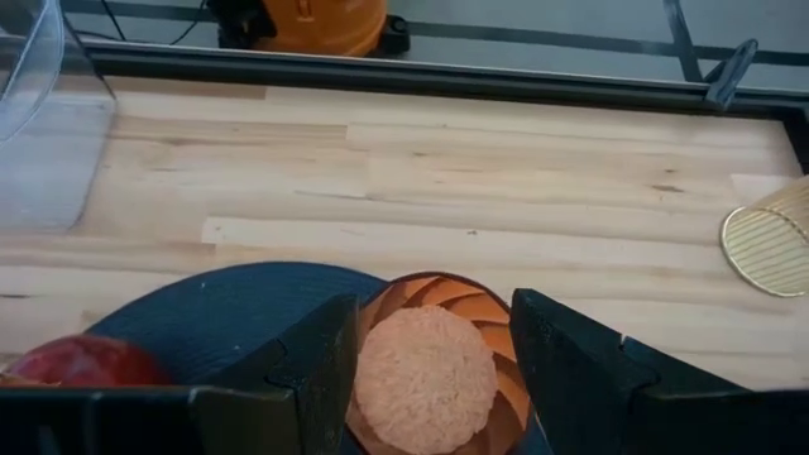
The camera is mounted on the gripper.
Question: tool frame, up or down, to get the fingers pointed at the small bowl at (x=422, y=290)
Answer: down

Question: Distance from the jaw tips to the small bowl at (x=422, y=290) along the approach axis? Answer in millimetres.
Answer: 82

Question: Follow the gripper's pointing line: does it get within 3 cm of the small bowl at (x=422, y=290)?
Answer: No

